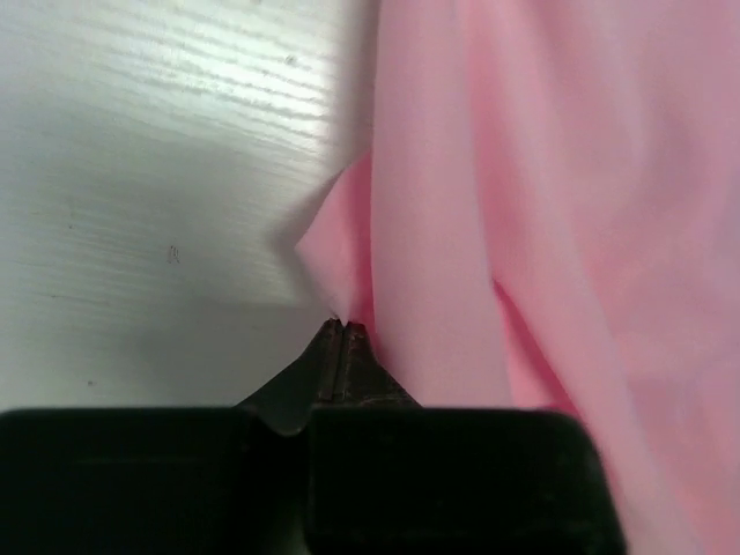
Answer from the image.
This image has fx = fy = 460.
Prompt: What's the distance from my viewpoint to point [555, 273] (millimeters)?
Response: 168 millimeters

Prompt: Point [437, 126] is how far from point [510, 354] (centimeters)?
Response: 9.4 centimeters

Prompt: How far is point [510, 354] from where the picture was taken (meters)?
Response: 0.180 meters

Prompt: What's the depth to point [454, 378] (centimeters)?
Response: 15.6 centimeters

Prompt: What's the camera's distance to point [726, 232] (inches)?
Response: 7.5 inches

